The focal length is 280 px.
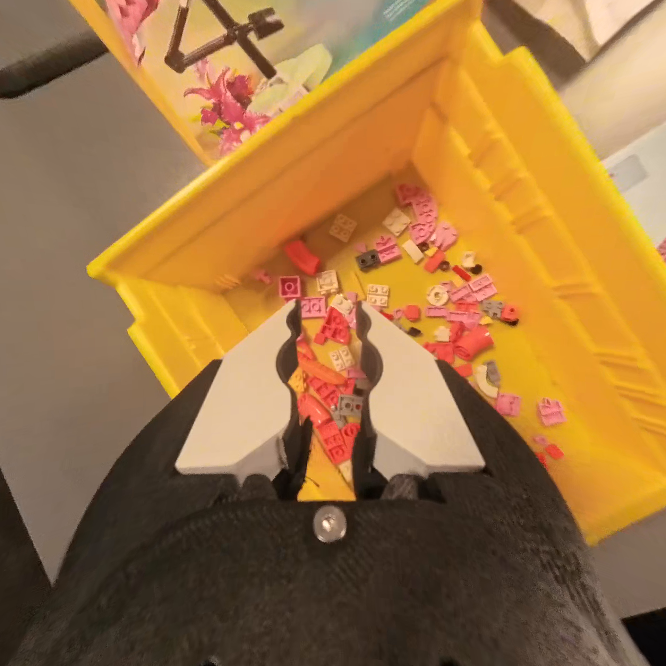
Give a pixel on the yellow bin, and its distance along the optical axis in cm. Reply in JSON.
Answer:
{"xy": [252, 216], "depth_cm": 16.5}

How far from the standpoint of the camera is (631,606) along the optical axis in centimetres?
22.6

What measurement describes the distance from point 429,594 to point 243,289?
0.719ft

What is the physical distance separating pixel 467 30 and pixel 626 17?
0.133 metres

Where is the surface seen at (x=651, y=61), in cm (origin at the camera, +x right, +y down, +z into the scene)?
(22.9, -19.5, 20.1)

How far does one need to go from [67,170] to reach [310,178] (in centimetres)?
22.3

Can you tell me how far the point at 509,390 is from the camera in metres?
0.220

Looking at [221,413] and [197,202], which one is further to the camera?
[197,202]

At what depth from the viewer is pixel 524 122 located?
0.415 ft

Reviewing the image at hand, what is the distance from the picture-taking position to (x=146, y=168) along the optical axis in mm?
229

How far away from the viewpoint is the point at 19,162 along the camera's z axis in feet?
0.772

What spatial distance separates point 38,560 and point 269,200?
163.0 centimetres

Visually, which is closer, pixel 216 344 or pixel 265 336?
pixel 265 336

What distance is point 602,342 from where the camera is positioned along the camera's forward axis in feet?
0.521

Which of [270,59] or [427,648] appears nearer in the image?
[427,648]

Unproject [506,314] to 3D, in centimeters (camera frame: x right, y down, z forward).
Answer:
(12.7, -1.3, 20.4)

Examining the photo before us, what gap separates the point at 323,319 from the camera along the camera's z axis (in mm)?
225

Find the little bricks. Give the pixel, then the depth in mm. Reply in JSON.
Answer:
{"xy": [333, 330], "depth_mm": 218}

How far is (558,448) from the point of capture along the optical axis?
0.219 m
